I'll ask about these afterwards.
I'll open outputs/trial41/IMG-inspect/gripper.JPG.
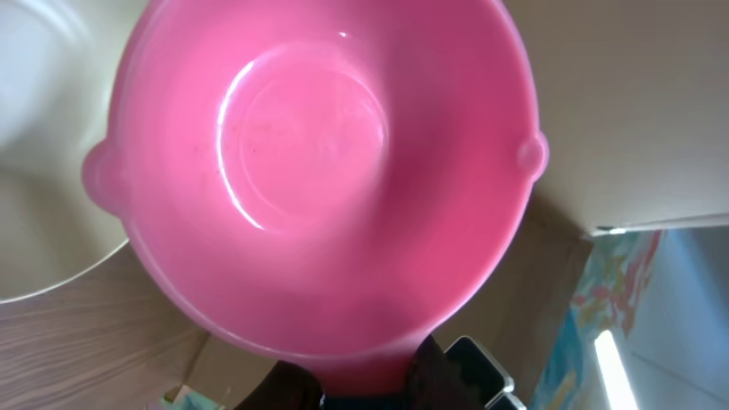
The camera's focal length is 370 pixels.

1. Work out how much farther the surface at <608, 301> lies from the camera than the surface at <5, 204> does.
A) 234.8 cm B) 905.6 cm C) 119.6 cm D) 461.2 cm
A
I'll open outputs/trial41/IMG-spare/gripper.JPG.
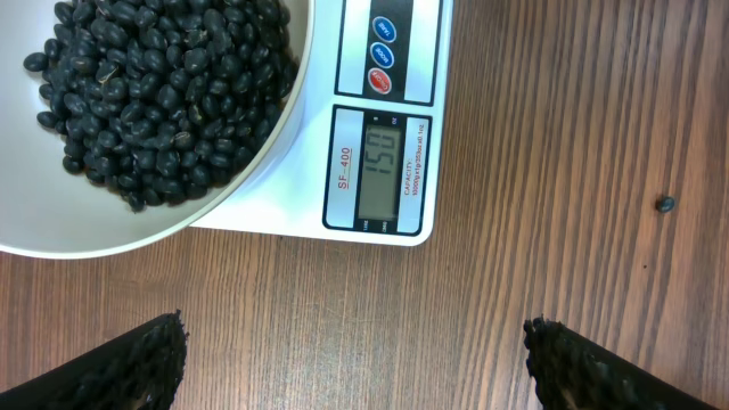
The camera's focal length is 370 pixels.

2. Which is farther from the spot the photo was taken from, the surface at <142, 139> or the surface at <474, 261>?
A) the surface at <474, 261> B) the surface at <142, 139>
A
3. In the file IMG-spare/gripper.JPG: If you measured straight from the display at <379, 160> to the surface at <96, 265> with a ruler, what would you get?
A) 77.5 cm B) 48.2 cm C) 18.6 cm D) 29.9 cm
C
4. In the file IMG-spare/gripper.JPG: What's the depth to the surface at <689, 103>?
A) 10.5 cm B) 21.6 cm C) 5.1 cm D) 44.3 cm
B
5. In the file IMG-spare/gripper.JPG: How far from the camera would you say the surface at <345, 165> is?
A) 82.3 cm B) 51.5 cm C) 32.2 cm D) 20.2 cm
D
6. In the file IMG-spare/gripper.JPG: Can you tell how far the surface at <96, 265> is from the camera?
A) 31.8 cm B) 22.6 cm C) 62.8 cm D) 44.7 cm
B
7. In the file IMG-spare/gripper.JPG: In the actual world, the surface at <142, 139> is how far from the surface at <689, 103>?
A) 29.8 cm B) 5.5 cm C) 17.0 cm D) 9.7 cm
A
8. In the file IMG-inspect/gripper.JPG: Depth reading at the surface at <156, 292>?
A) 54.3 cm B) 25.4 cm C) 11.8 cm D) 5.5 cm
A
